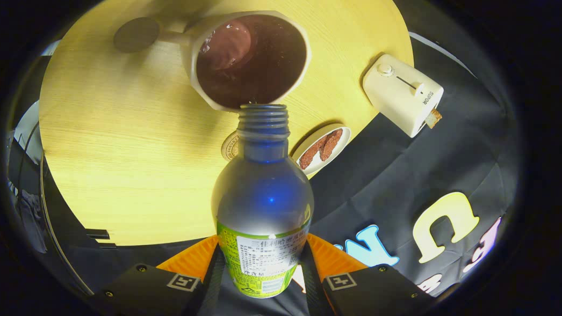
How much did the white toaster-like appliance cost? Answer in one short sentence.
The photo can't tell me its price.
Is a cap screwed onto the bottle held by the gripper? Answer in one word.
No
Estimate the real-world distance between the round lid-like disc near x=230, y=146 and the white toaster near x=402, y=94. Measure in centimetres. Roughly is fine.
36
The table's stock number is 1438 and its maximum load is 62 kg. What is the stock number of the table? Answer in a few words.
1438
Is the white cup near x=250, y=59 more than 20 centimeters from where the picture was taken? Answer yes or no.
no
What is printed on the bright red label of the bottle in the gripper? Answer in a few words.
The label is green and white, not red.
